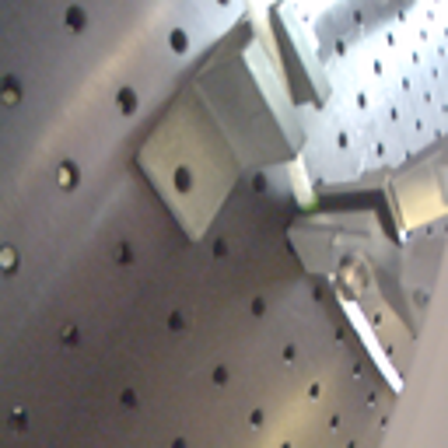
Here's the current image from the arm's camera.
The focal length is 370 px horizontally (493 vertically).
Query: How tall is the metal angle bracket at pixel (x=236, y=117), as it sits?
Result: 2.9 cm.
